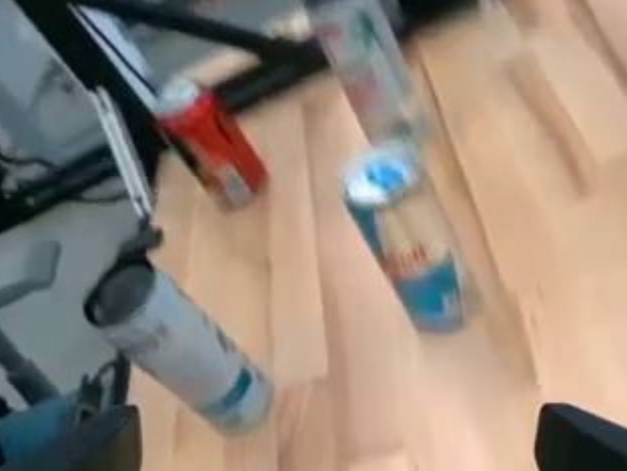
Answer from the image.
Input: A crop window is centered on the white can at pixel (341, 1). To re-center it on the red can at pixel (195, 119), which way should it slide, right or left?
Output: left
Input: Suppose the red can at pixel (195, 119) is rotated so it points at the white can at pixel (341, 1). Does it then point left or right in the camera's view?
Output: right
